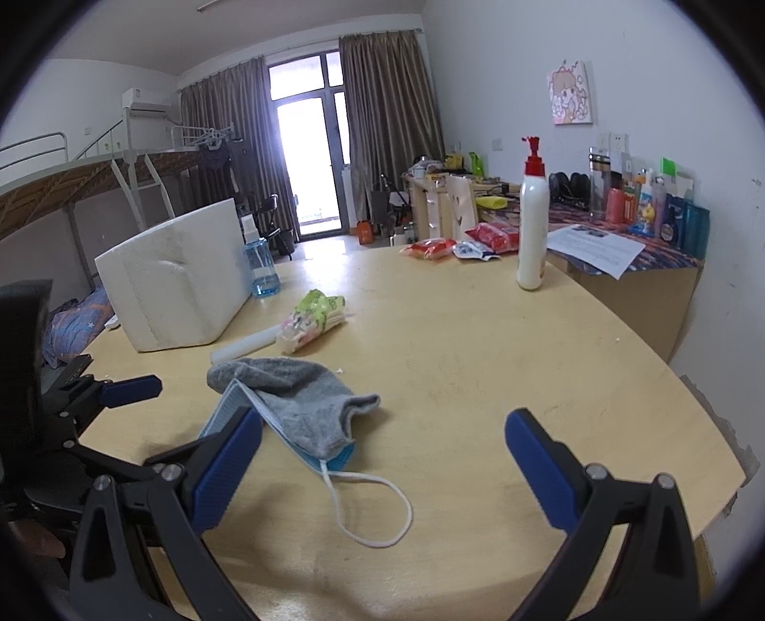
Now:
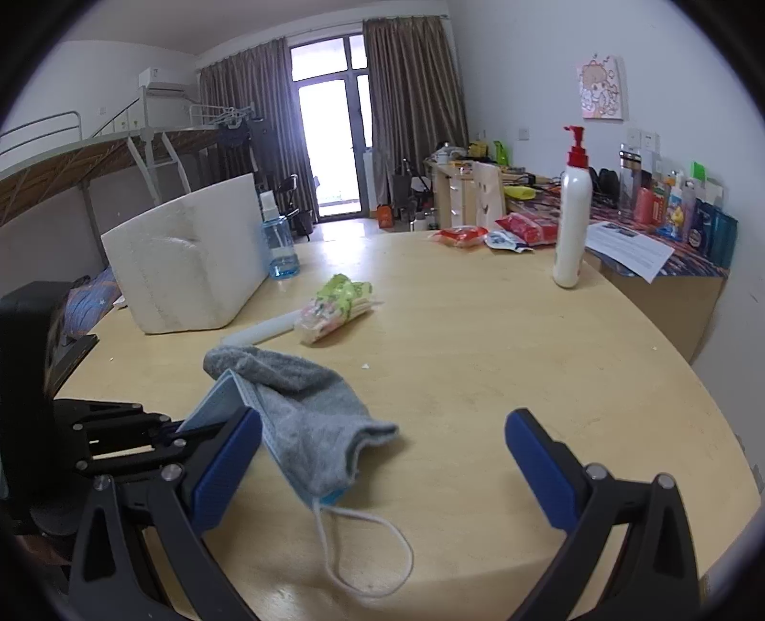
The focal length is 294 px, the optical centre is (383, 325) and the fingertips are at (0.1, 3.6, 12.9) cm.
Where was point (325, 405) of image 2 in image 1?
[317, 394]
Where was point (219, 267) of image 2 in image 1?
[207, 287]
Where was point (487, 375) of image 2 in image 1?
[454, 375]
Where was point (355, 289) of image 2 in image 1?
[329, 302]
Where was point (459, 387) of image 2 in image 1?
[428, 386]
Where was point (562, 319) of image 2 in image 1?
[524, 320]
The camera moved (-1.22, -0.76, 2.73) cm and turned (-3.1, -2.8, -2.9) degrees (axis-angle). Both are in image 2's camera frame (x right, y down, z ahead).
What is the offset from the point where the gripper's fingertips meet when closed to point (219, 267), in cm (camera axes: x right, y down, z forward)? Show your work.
Match in image 1: (207, 287)
Lens distortion: too large to triangulate
Depth by eye ≈ 29.1 cm
Right of the camera ≈ -18.5 cm
Down from the camera ≈ -6.6 cm
Offset = (right, down, depth) − fingertips = (-18.5, -6.6, 29.1) − (0.1, 3.6, 12.9) = (-18.6, -10.2, 16.2) cm
Between the fingers? no
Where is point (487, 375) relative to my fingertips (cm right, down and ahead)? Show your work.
Match in image 1: (454, 375)
Lens distortion: too large to triangulate
Depth by eye ≈ 21.0 cm
Right of the camera ≈ 7.9 cm
Down from the camera ≈ 3.8 cm
Offset = (right, down, depth) − fingertips = (7.9, 3.8, 21.0) − (0.1, 3.6, 12.9) = (7.8, 0.2, 8.1) cm
Between the fingers? no
